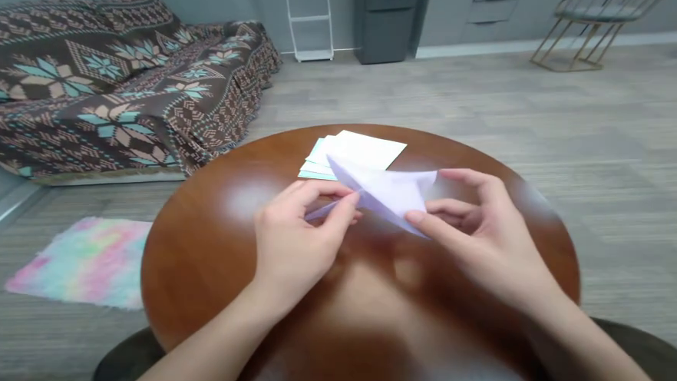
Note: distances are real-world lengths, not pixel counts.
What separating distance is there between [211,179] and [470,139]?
199.9 centimetres

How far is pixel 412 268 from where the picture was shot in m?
0.356

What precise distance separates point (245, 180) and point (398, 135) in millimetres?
337

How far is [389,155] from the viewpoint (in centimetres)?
46.9

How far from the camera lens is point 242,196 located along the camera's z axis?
0.402 metres

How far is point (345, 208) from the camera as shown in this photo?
0.675 feet

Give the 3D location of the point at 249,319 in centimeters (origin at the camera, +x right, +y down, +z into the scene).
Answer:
(-6.5, 12.5, 17.5)

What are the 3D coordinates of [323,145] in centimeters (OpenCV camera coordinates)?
(-3.2, -12.6, 50.3)

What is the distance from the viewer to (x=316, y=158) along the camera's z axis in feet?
1.542

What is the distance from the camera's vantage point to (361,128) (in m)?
0.555

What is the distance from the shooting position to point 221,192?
0.412 m

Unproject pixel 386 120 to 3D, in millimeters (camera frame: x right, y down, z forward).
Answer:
(370, -724, 1898)

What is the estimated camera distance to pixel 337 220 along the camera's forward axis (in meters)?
0.197

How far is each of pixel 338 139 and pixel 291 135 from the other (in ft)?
0.360

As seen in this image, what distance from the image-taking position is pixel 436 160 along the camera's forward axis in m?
0.457
